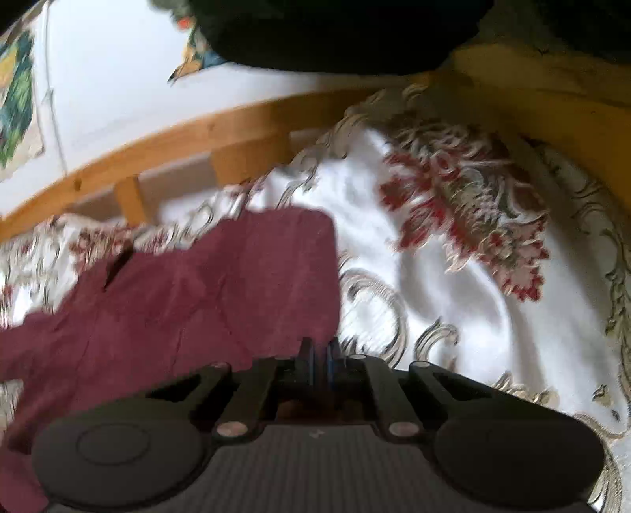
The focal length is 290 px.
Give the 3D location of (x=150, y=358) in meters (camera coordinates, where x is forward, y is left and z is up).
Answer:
(0.216, 0.145, -0.073)

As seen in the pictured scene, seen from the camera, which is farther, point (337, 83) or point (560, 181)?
point (337, 83)

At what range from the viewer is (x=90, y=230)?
42.6 cm

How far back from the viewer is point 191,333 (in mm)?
220

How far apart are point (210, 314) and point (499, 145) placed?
29.7 centimetres

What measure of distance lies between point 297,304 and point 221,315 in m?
0.069

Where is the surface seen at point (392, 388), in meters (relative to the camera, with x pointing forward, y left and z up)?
(0.075, -0.020, -0.032)

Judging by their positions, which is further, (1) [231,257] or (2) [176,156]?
(2) [176,156]

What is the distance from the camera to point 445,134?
0.225m

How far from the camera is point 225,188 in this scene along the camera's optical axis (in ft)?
1.323

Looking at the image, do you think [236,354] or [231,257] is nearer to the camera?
[236,354]

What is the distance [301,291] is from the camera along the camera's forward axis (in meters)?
0.201

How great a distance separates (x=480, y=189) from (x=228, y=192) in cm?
32.1

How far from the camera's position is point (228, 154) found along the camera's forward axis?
41.1 centimetres

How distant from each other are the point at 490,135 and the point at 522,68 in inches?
4.13

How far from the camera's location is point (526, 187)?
187mm

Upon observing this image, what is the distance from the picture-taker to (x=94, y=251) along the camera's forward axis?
1.312ft

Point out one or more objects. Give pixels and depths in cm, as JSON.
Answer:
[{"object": "bedspread", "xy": [454, 284], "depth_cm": 16.4}]
